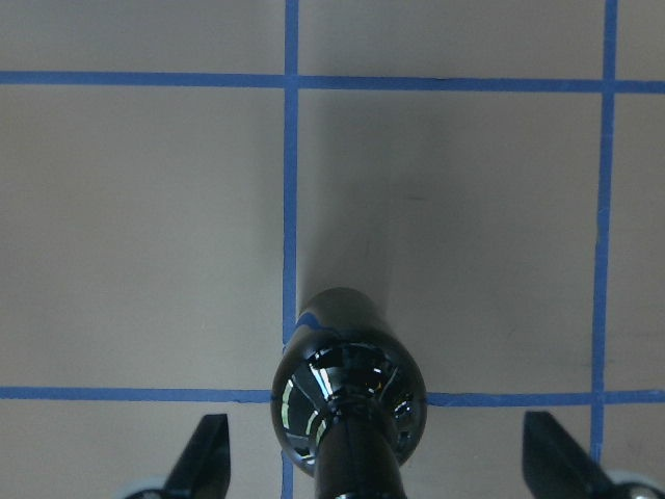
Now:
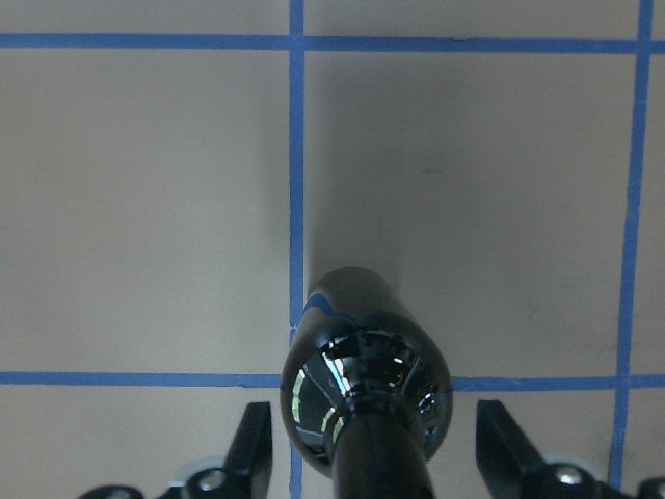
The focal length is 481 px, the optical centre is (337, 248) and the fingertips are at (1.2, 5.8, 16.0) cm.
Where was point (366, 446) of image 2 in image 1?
[344, 446]
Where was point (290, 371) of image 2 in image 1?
[280, 381]
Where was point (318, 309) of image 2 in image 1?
[307, 325]
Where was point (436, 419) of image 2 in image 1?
[411, 425]
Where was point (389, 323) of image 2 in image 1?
[370, 337]
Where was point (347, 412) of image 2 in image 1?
[329, 414]
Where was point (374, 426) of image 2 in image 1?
[353, 429]
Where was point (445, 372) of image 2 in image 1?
[420, 384]
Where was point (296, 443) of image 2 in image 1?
[287, 449]
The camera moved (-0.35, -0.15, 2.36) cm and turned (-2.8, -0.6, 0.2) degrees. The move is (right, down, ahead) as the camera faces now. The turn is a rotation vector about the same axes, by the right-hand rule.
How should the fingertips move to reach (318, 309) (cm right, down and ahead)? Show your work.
Match in image 1: (307, 325)
Lens distortion: small
Corrected for the turn = (307, 325) rotated by (2.8, 0.6, -0.2) degrees = (312, 301)
Shift in y = 301 - 309 = -8 px, too small to triangulate
Estimated depth ≈ 23.1 cm
Right of the camera = (x - centre x) · depth / focal length = (318 - 337) · 23.1 / 481 = -0.9 cm
Down from the camera = (y - centre y) · depth / focal length = (309 - 248) · 23.1 / 481 = 2.9 cm
From the fingertips = (right, down, depth) - fingertips = (-0.9, 2.9, 23.1) - (1.2, 5.8, 16.0) = (-2.1, -2.9, 7.1) cm
Between the fingers? no
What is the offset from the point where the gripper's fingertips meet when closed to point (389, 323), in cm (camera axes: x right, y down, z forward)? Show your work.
Match in image 1: (370, 337)
Lens distortion: small
Corrected for the turn = (370, 337) rotated by (2.8, 0.6, -0.2) degrees = (375, 313)
Shift in x = 375 - 389 = -14 px
Pixels from centre = 375 - 337 = 38 px
Depth = (focal length · move right - pixels from centre · move ahead) / shift = (481 · (-0.35) - 38 · 2.36) / (-14) = (-168.35 - 89.68) / (-14) = -258.03 / (-14) = 18.4 cm
Right of the camera = (x - centre x) · depth / focal length = (389 - 337) · 18.4 / 481 = 2.0 cm
Down from the camera = (y - centre y) · depth / focal length = (323 - 248) · 18.4 / 481 = 2.9 cm
From the fingertips = (right, down, depth) - fingertips = (2.0, 2.9, 18.4) - (1.2, 5.8, 16.0) = (0.8, -2.9, 2.4) cm
Between the fingers? no
